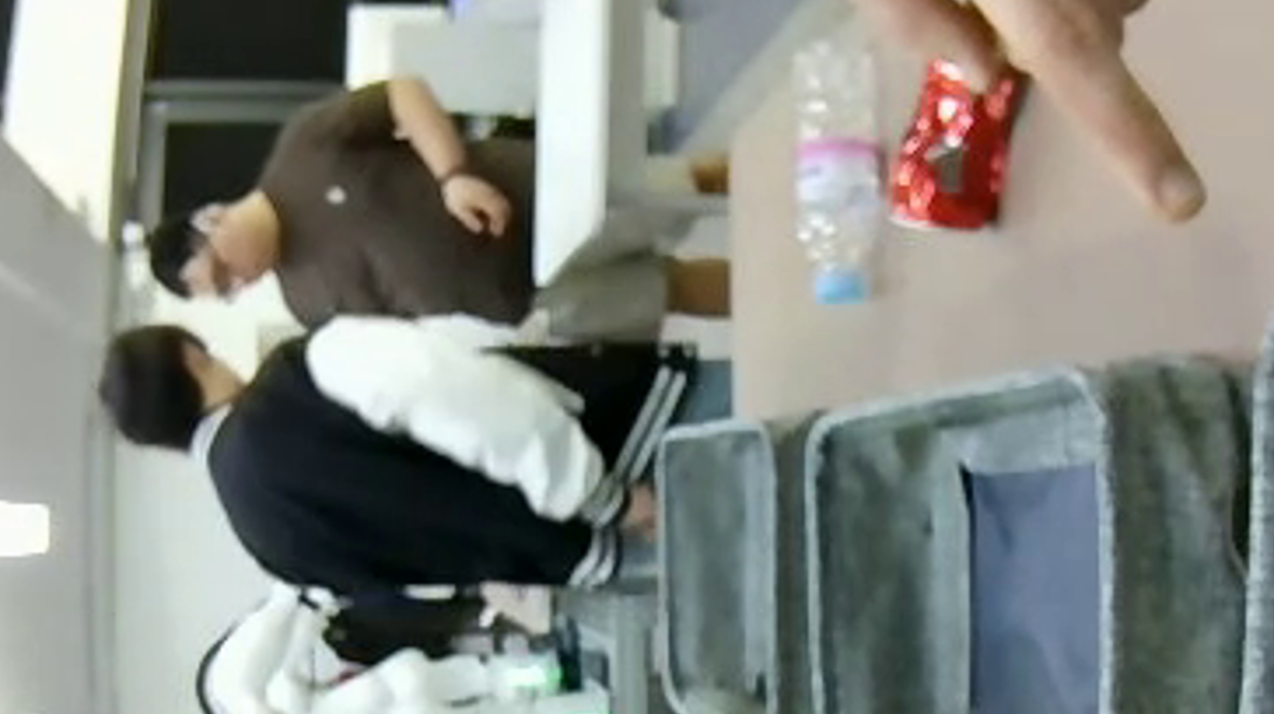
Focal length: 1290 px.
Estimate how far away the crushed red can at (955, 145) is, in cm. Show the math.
Physical size ≈ 5.3 cm
Opposite edges: (906, 135), (1006, 156)
Apparent size = √((1006 − 906)² + (156 − 135)²) = 102 px
Distance = focal length × physical size / apparent size = 1290 × 5.3 / 102 = 67.0 cm
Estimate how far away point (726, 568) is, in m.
1.044
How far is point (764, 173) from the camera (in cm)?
103.3
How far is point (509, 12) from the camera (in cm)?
434.8
